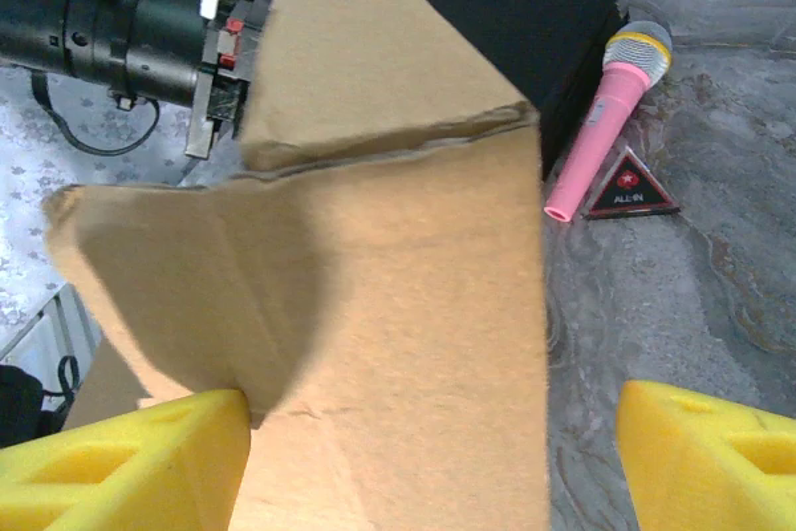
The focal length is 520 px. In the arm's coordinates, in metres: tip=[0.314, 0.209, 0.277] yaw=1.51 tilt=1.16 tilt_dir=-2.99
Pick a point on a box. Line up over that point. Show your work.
Box: at (308, 317)
Where the gripper would land: below the picture
Offset right in the picture ≈ -0.005 m
Offset up in the picture ≈ 0.006 m
Picture right, in the arm's axes = (cos(yaw), sin(yaw)) = (cos(1.51), sin(1.51)) = (0.061, 0.998)
Picture up, in the arm's axes = (-sin(yaw), cos(yaw)) = (-0.998, 0.061)
Move = offset right × picture right + offset up × picture up = -0.005 × (0.061, 0.998) + 0.006 × (-0.998, 0.061) = (-0.006, -0.005) m
Target = tip + move = (0.314, 0.209) + (-0.006, -0.005) = (0.308, 0.204) m
Distance to move = √((-0.006)² + (-0.005)²) = 0.008 m
Lined up before the move (within 0.02 m)? 0.008 < 0.02, so yes
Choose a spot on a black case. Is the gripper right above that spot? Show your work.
Black case: at (544, 27)
Where the gripper would land: below the picture
Offset right in the picture ≈ 0.027 m
Offset up in the picture ≈ 0.360 m
Picture right, in the arm's axes = (cos(yaw), sin(yaw)) = (cos(1.51), sin(1.51)) = (0.061, 0.998)
Picture up, in the arm's axes = (-sin(yaw), cos(yaw)) = (-0.998, 0.061)
Move = offset right × picture right + offset up × picture up = 0.027 × (0.061, 0.998) + 0.360 × (-0.998, 0.061) = (-0.358, 0.049) m
Target = tip + move = (0.314, 0.209) + (-0.358, 0.049) = (-0.044, 0.258) m
Distance to move = √((-0.358)² + 0.049²) = 0.361 m
Lined up (within 0.02 m)? 0.361 ≥ 0.02, so no
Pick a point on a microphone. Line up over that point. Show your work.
Microphone: at (638, 53)
Where the gripper would land: below the picture
Offset right in the picture ≈ 0.088 m
Offset up in the picture ≈ 0.314 m
Picture right, in the arm's axes = (cos(yaw), sin(yaw)) = (cos(1.51), sin(1.51)) = (0.061, 0.998)
Picture up, in the arm's axes = (-sin(yaw), cos(yaw)) = (-0.998, 0.061)
Move = offset right × picture right + offset up × picture up = 0.088 × (0.061, 0.998) + 0.314 × (-0.998, 0.061) = (-0.308, 0.107) m
Target = tip + move = (0.314, 0.209) + (-0.308, 0.107) = (0.006, 0.316) m
Distance to move = √((-0.308)² + 0.107²) = 0.326 m
Lined up before the move (within 0.02 m)? 0.326 ≥ 0.02, so no
